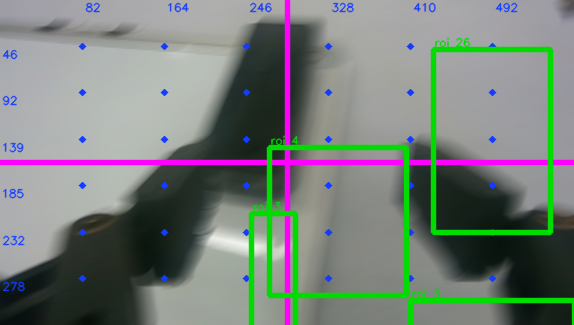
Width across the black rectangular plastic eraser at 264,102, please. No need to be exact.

2 inches

